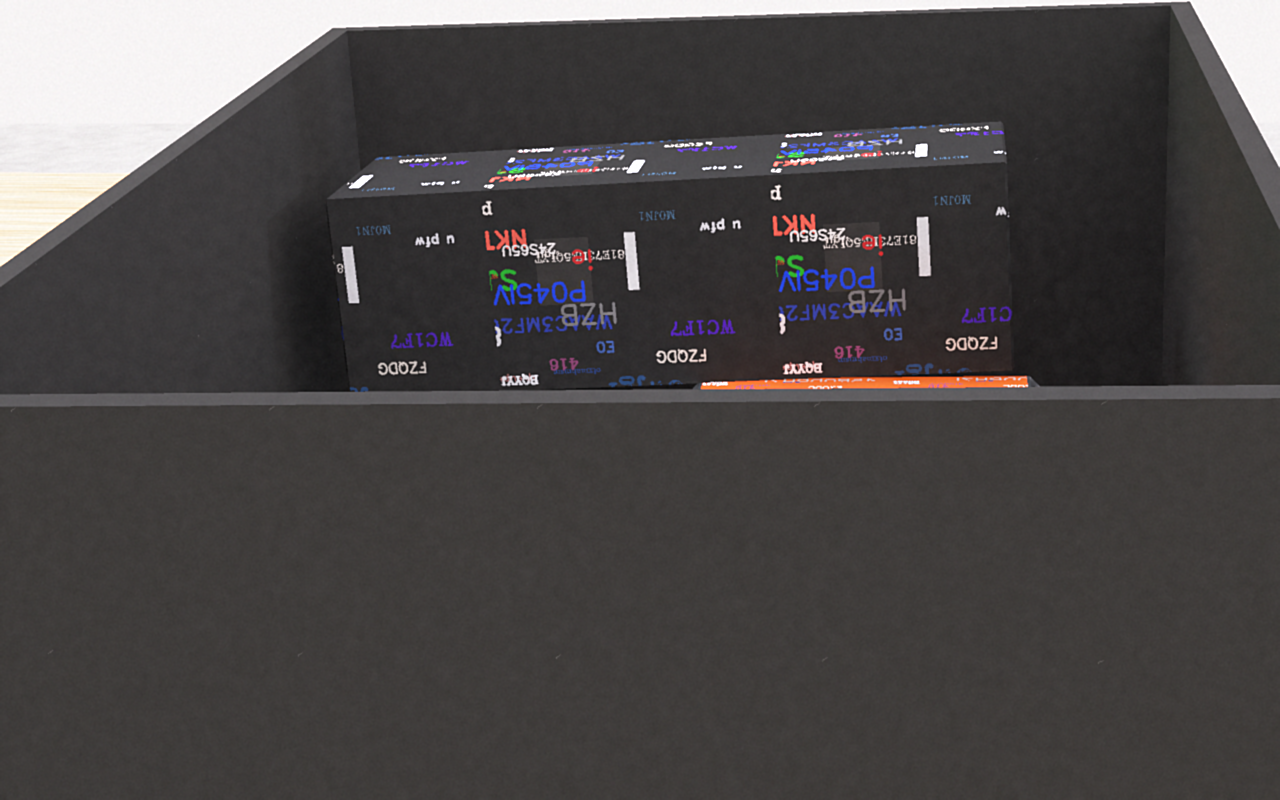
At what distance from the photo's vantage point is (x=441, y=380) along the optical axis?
2.372ft

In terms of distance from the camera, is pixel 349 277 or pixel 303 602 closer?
pixel 303 602

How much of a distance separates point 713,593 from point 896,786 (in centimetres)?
5.3

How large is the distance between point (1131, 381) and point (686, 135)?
0.596ft

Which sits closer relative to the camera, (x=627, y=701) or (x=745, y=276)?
(x=627, y=701)

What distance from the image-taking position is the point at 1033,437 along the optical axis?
1.350ft

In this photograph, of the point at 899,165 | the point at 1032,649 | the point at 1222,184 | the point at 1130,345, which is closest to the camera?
the point at 1032,649

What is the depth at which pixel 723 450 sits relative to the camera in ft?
1.38

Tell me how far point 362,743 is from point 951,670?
0.12 metres

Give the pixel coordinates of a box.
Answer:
(677, 261)

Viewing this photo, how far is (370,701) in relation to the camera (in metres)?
0.45

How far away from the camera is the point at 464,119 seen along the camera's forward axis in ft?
2.67

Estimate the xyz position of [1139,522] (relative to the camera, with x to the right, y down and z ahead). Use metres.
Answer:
(0.091, 0.022, 0.414)

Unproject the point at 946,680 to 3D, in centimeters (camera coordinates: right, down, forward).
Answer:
(5.8, 5.3, 43.0)

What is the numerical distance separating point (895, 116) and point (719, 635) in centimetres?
39.4

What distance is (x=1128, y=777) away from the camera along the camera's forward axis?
432mm

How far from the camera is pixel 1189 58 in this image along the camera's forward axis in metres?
0.70

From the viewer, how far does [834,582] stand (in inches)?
16.79
